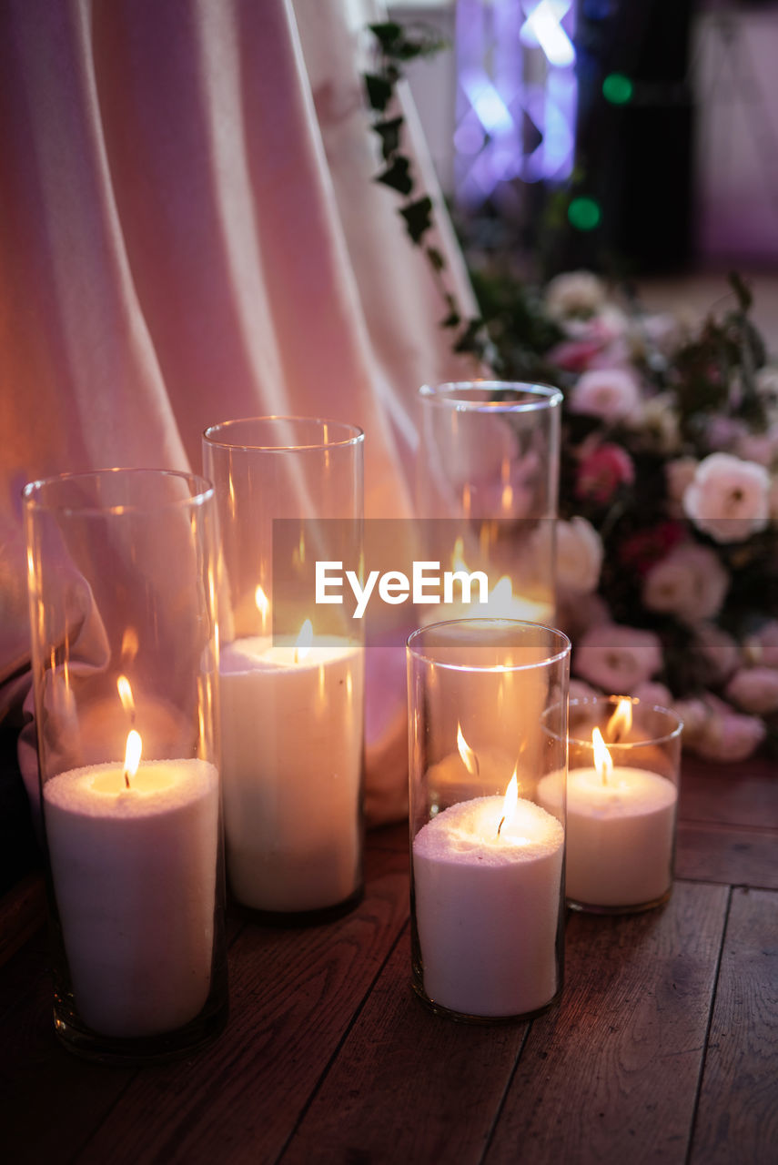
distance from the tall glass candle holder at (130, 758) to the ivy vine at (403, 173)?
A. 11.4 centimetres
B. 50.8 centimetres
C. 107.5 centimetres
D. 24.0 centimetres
B
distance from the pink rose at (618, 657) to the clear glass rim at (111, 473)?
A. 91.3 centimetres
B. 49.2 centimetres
B
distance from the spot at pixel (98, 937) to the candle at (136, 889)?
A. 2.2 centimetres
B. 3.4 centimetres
B
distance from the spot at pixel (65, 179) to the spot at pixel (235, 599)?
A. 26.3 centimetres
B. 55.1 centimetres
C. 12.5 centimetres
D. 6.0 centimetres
A
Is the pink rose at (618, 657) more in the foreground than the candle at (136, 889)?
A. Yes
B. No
B
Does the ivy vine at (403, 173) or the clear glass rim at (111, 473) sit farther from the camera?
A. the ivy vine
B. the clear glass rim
A
